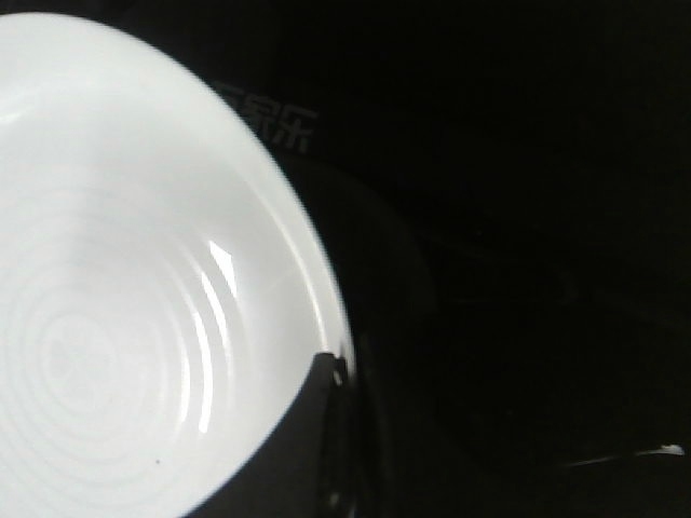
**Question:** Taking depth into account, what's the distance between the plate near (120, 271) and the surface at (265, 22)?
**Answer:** 4.3 in

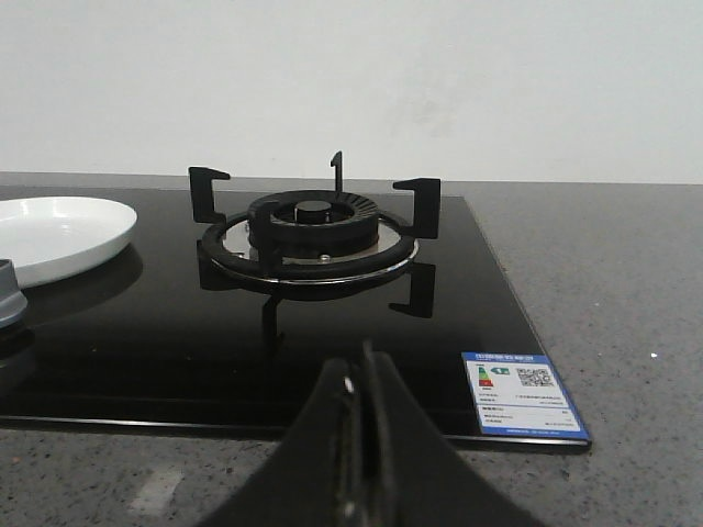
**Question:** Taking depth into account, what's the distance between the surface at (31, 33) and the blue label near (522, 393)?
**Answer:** 28.3 in

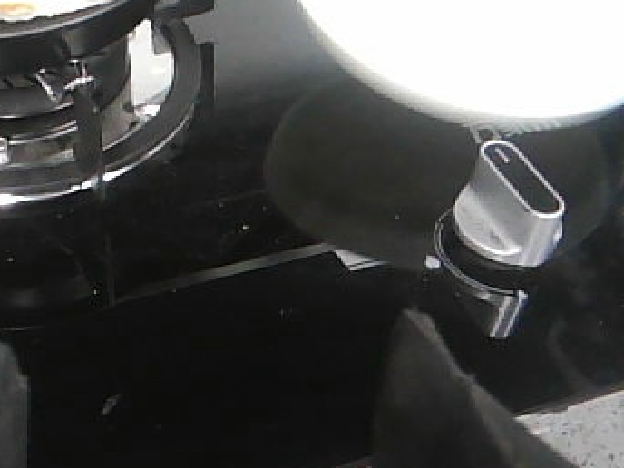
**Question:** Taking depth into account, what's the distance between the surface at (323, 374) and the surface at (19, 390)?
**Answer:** 8.5 in

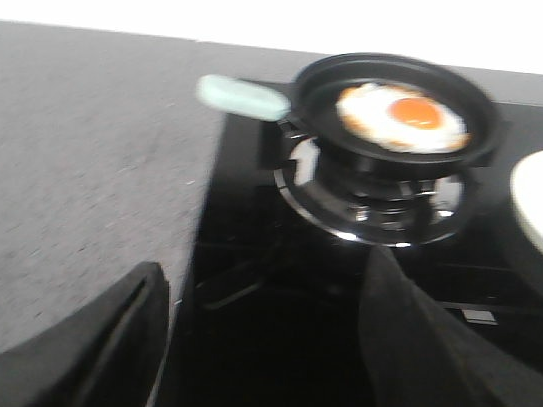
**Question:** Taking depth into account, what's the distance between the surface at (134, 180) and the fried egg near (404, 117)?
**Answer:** 9.3 in

